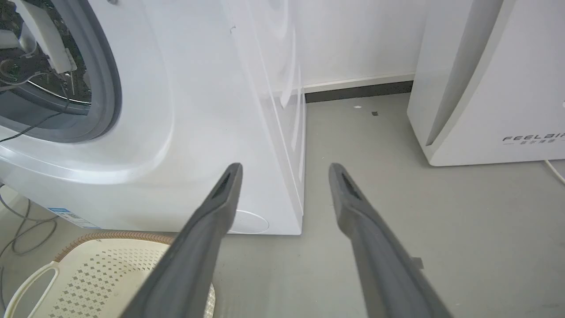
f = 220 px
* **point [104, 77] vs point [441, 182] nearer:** point [104, 77]
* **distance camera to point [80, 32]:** 19cm
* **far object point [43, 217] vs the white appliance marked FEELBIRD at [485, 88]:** point [43, 217]
